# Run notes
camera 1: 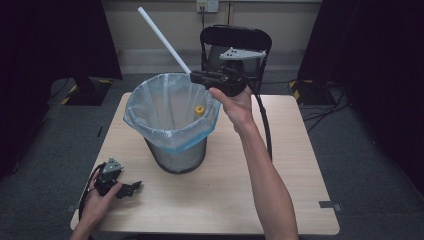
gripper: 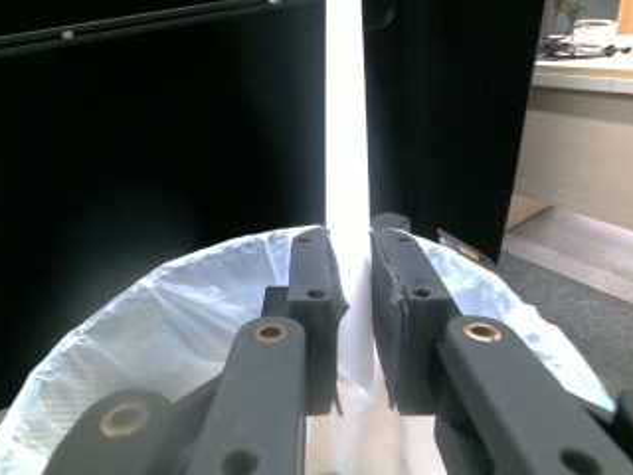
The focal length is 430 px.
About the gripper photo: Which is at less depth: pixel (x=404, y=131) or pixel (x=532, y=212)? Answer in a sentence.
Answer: Weighing pixel (x=404, y=131) against pixel (x=532, y=212) for camera distance, the nearer is pixel (x=404, y=131).
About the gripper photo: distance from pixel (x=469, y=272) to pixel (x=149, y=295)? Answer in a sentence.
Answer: Going straight from pixel (x=469, y=272) to pixel (x=149, y=295) covers 0.18 m.
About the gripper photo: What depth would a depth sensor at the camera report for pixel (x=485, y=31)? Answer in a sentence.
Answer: The camera sees pixel (x=485, y=31) at a depth of 1.28 m.
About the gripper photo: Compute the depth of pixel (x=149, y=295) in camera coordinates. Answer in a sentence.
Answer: Pixel (x=149, y=295) has a depth from the camera of 0.26 m.
